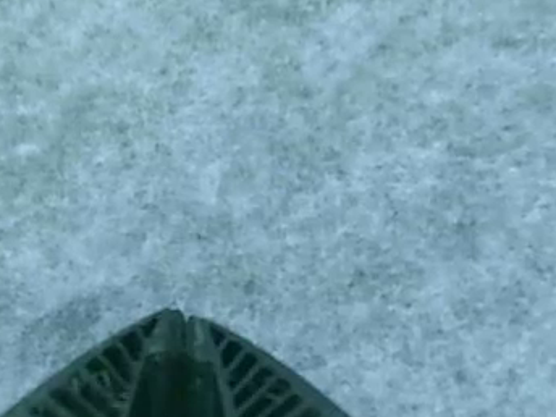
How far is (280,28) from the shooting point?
0.147 meters

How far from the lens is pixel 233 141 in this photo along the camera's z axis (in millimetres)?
144

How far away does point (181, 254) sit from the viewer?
0.462 feet

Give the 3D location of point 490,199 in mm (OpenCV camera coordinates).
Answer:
(40, -2, 140)

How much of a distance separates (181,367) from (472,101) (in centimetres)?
7.5

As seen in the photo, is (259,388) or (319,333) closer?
(259,388)

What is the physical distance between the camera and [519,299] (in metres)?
0.137

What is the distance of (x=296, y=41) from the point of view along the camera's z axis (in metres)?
0.146

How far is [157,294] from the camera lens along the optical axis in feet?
0.458

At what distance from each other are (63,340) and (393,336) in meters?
0.063

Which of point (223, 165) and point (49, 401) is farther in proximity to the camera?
point (223, 165)

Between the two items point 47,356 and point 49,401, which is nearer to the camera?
point 49,401

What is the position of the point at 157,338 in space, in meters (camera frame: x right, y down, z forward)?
(-0.019, 0.021, 0.114)

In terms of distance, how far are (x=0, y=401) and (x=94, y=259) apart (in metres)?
0.032

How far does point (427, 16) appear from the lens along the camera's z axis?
0.145 meters

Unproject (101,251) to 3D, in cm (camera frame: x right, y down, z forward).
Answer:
(-3.5, 0.8, 14.1)

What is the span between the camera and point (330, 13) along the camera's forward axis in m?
0.147

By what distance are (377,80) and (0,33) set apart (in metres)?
0.079

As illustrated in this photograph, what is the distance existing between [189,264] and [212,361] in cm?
3.2

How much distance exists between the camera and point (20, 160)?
5.70 inches
